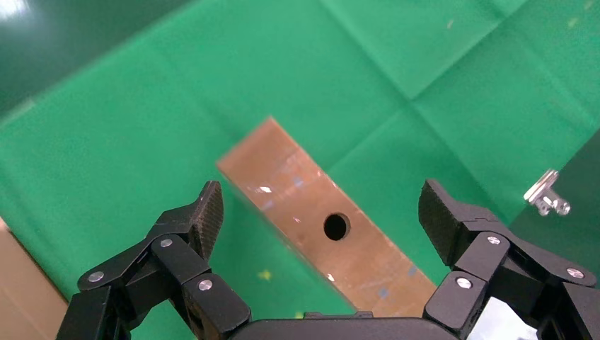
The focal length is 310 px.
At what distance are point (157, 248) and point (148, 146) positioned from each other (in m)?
0.359

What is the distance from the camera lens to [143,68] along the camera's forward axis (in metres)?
0.430

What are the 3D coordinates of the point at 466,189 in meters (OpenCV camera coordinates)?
(0.278, 0.026, 0.514)

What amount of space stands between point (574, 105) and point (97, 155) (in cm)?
80.9

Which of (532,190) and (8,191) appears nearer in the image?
(8,191)

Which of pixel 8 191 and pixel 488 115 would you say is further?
pixel 488 115

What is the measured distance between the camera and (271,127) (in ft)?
0.690

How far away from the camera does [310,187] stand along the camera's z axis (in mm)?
211

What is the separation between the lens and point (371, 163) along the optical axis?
0.485 meters

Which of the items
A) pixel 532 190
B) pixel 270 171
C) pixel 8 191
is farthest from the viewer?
pixel 532 190

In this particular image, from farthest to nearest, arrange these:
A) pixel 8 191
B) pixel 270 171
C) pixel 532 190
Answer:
pixel 532 190
pixel 8 191
pixel 270 171

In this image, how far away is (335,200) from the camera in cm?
21.4

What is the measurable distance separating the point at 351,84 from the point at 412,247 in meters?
0.276

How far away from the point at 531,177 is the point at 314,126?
0.400 m

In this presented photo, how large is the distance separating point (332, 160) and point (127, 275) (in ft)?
1.291

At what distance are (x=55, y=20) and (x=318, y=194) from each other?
45.7cm

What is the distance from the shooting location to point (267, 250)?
0.439 m

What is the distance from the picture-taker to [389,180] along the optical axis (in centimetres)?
48.9

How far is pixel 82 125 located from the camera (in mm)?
405

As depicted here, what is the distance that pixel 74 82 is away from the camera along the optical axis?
40.9 centimetres

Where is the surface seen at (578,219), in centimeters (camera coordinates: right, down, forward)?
(51.1, 8.5, 56.2)

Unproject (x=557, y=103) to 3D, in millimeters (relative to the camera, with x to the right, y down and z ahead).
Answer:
(479, -131, 568)

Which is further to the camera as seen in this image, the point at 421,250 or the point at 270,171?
the point at 421,250
